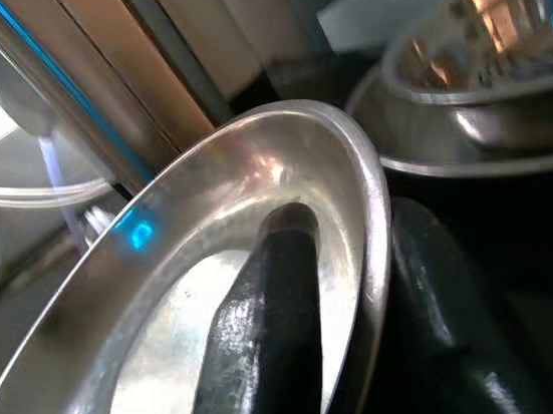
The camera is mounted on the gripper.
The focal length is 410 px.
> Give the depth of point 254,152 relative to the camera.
17.3 cm
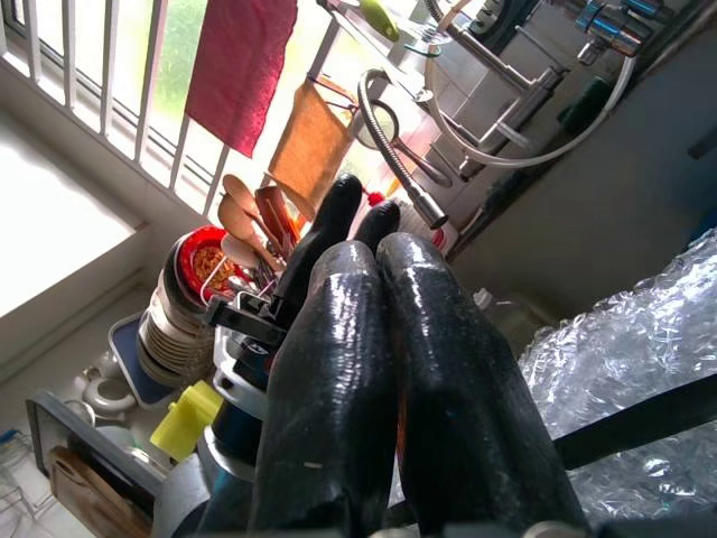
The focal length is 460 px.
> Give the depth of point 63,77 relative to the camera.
103.5 cm
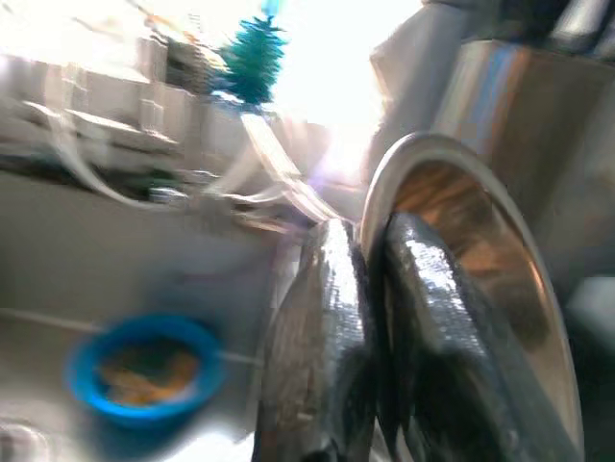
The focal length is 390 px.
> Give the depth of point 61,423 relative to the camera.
42.7 cm
